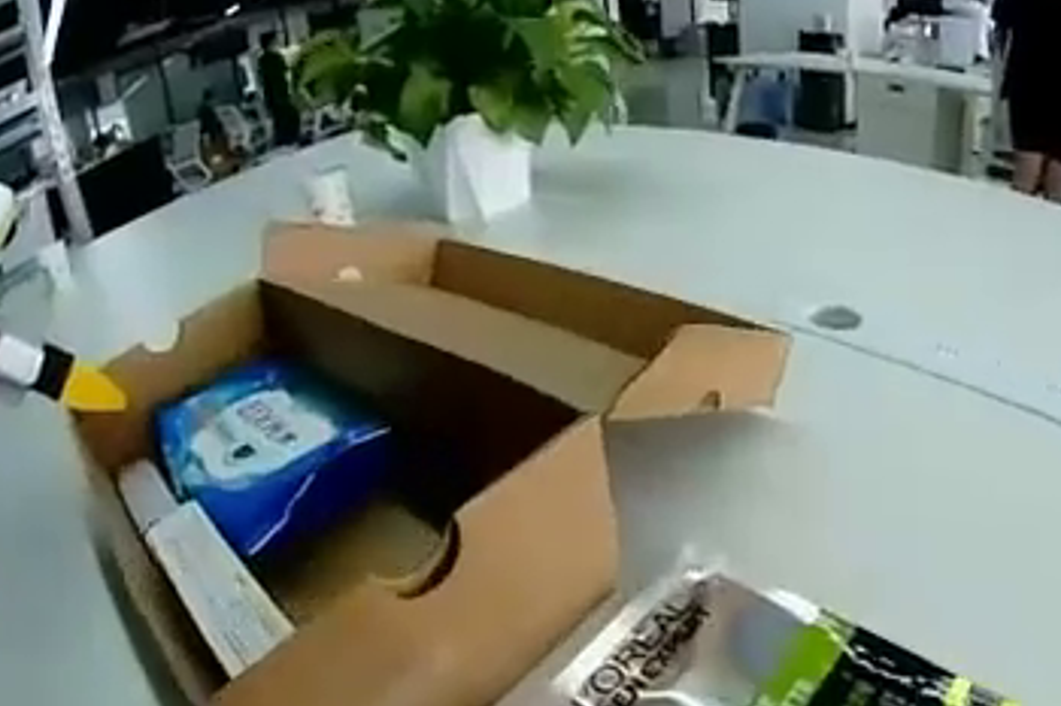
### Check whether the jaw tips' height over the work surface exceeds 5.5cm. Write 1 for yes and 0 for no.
1

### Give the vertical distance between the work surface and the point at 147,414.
4.8cm

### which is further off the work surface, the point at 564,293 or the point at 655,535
the point at 564,293

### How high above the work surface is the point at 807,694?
0.0cm

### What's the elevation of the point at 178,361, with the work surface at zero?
6.8cm

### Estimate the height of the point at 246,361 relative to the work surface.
4.5cm

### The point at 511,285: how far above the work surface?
4.0cm

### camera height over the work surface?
21.3cm

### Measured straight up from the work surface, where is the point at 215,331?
7.4cm

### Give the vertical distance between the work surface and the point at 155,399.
5.4cm

